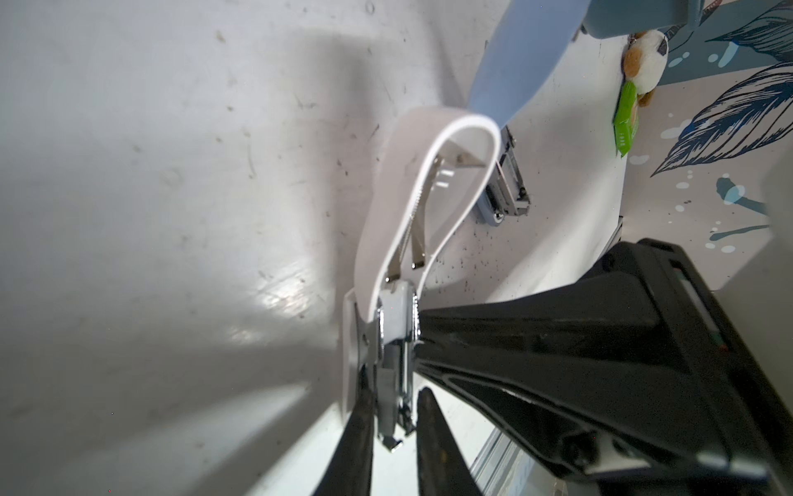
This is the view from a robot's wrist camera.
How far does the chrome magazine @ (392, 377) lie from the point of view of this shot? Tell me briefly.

Looks like 97 mm.

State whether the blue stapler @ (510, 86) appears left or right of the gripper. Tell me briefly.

For the blue stapler @ (510, 86), it's right.

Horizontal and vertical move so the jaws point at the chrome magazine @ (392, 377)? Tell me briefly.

Move the gripper 0 mm right and 5 mm up.

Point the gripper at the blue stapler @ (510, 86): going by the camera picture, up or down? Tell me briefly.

Should be up.

